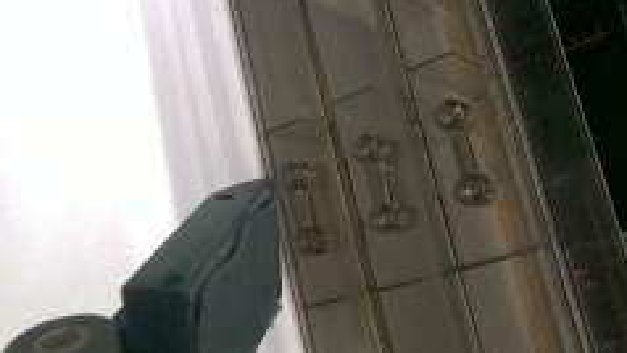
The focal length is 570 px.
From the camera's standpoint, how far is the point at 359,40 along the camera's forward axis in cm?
21.2

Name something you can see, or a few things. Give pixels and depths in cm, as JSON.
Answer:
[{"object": "cabinet", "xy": [446, 230], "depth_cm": 18.9}]

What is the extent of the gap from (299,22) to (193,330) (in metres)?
0.18

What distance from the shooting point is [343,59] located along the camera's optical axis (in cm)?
21.6

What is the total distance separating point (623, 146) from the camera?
1.61m

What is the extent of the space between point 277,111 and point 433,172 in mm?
72

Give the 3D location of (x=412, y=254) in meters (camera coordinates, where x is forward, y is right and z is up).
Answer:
(0.196, 0.035, -0.027)

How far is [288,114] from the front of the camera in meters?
0.23

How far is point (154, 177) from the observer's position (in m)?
0.20

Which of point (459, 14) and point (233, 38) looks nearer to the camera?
point (459, 14)

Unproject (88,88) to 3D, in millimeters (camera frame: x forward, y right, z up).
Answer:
(188, -67, 27)

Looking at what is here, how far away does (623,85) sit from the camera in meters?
1.67

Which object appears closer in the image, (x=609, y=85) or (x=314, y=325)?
(x=314, y=325)

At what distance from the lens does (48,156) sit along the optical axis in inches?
6.77

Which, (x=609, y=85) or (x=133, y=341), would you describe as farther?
(x=609, y=85)

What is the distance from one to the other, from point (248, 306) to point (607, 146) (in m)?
1.80

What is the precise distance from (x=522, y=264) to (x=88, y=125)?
0.14 metres

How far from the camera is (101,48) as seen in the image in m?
0.20
